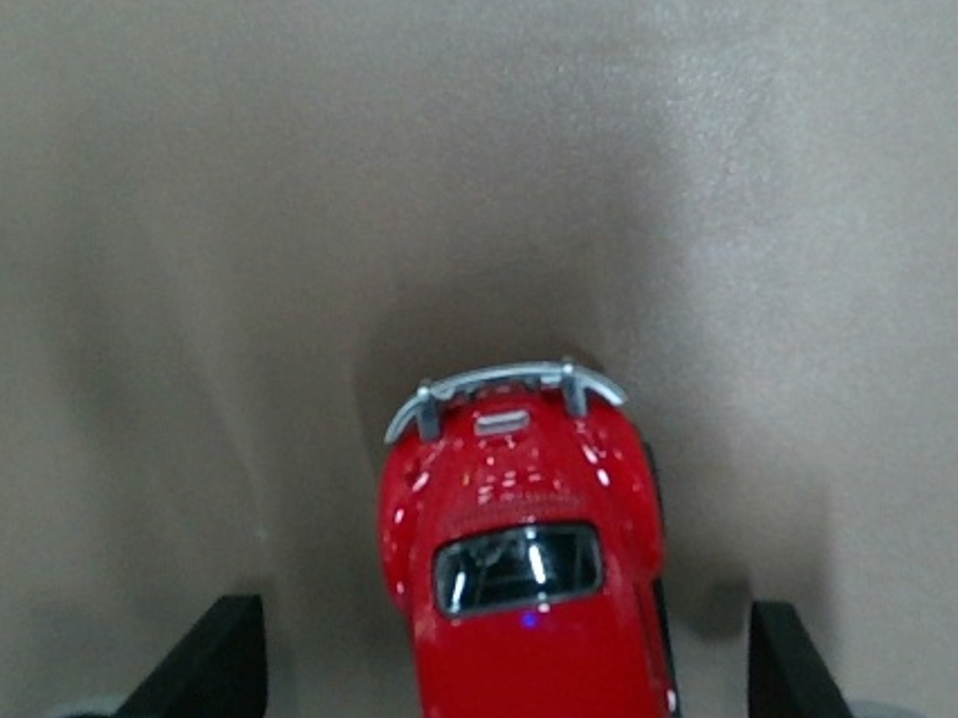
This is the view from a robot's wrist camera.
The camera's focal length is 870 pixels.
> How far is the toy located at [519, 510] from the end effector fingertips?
About 5.5 centimetres
